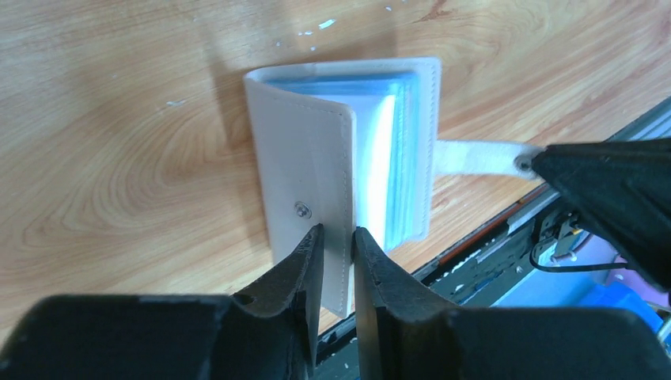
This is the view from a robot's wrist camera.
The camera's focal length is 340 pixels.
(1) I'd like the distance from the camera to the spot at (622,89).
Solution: around 15.0 inches
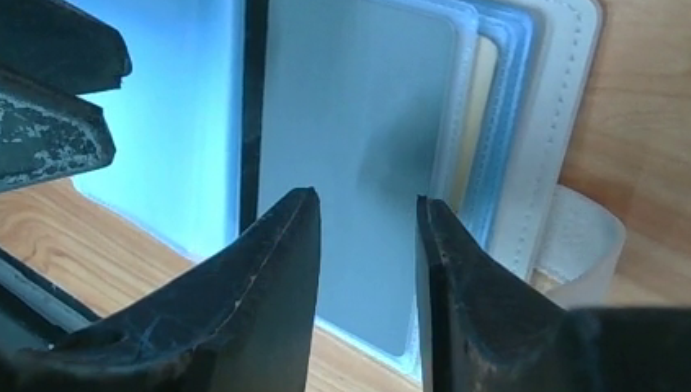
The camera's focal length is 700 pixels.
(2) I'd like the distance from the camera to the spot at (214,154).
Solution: around 7.6 inches
